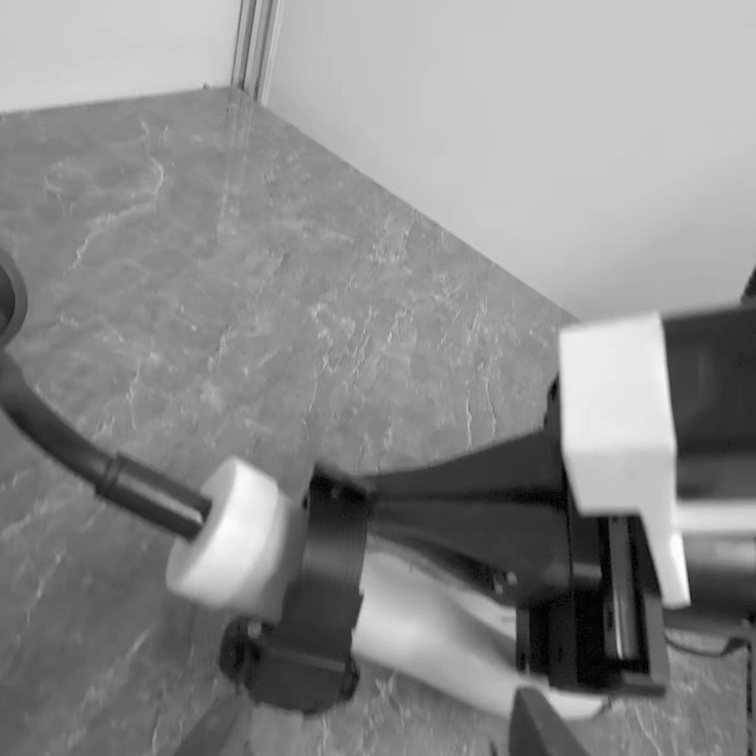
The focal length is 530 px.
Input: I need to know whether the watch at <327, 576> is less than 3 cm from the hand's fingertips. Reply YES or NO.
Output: NO
